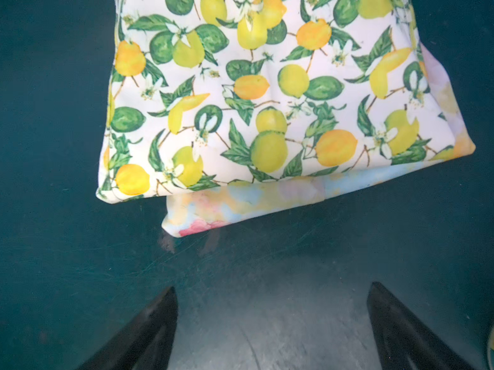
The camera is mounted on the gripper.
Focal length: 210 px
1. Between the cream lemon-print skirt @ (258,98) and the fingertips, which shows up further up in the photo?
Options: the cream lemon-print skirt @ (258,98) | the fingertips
the cream lemon-print skirt @ (258,98)
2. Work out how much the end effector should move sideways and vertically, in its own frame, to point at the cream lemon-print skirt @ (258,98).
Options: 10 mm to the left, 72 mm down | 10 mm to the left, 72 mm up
10 mm to the left, 72 mm up
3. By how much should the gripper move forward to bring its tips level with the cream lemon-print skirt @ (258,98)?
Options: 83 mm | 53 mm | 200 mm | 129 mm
83 mm
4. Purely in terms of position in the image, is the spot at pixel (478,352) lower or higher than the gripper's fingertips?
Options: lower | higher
lower
